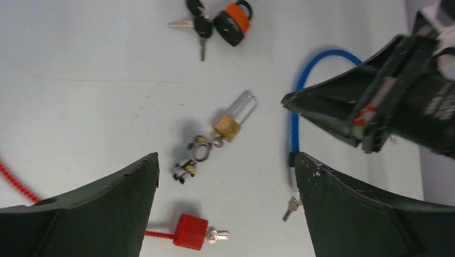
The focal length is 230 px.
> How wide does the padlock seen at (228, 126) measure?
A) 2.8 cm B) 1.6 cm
A
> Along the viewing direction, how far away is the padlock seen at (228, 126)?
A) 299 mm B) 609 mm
A
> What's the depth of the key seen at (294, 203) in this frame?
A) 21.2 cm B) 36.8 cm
B
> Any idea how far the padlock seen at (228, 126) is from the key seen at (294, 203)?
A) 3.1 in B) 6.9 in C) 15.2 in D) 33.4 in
B
